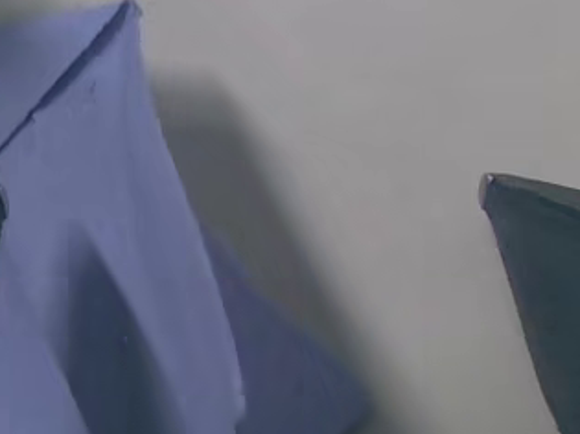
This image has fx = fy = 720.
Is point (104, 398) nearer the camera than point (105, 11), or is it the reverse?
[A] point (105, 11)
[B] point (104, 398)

[B] point (104, 398)

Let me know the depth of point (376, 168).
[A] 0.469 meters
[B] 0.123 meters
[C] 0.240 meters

[B] 0.123 meters

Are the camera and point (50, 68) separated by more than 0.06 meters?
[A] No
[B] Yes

[B] Yes

